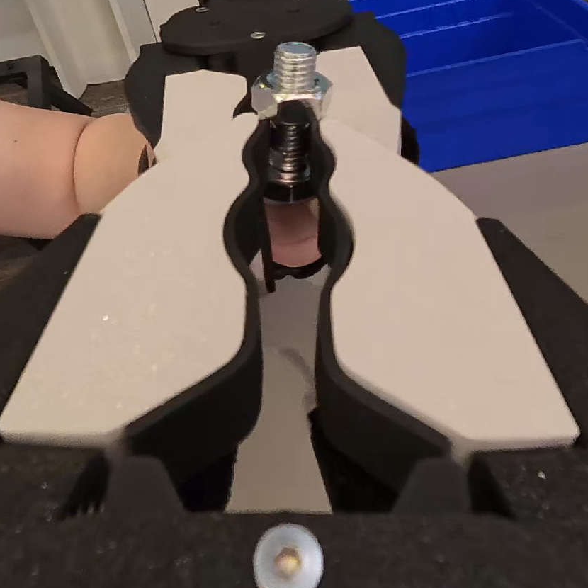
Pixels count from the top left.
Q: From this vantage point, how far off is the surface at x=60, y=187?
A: 16.5 inches
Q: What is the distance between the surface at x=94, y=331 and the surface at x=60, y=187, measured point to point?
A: 15.2 inches
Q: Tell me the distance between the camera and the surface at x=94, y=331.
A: 3.0 inches
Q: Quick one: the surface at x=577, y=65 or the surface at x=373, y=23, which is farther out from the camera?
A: The surface at x=577, y=65
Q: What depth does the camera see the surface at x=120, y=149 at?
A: 15.9 inches
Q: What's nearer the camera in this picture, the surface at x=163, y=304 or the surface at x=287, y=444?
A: The surface at x=163, y=304
